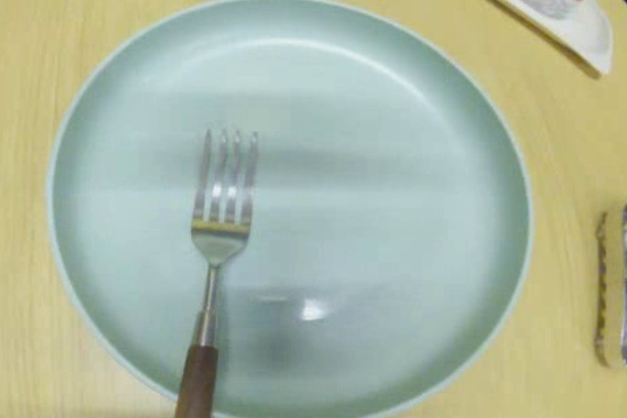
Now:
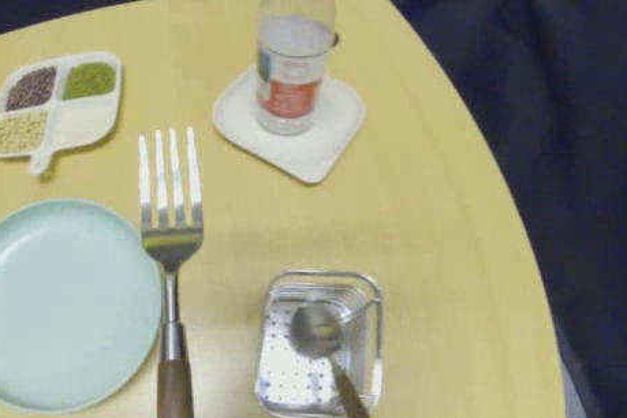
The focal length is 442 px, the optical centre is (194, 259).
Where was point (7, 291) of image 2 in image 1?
[184, 151]
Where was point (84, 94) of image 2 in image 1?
out of view
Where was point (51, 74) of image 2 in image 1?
out of view
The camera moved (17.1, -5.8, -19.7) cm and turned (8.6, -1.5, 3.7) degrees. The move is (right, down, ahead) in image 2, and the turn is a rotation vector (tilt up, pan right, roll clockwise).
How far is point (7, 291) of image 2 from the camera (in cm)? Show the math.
Match in image 1: (184, 151)
Lens distortion: too large to triangulate
Estimated depth ~ 38.3 cm
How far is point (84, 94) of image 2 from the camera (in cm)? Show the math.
Match in image 1: out of view, so can't triangulate
Estimated depth ~ 46.3 cm
